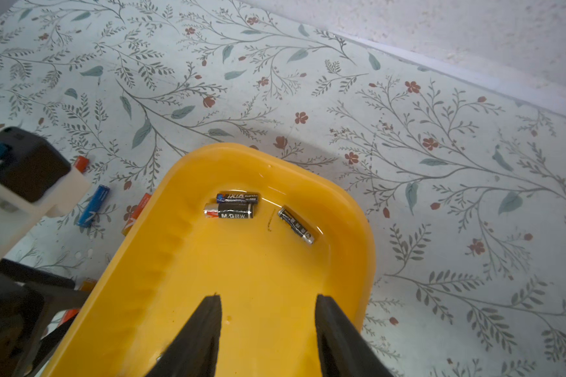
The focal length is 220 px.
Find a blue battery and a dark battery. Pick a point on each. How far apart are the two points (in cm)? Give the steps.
Blue battery: pixel (91, 210), depth ≈ 22.6 cm
Dark battery: pixel (240, 197), depth ≈ 22.0 cm
Offset in the image plane ≈ 15.7 cm
Depth offset = 22.6 − 22.0 = 0.6 cm
Straight-line distance = √(offset in the image plane² + depth offset²) = √(15.7² + 0.6²) = 15.7 cm
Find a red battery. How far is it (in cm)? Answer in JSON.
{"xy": [82, 162], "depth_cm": 24.8}
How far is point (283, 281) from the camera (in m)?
0.204
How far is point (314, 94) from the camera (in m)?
0.277
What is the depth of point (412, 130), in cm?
25.5
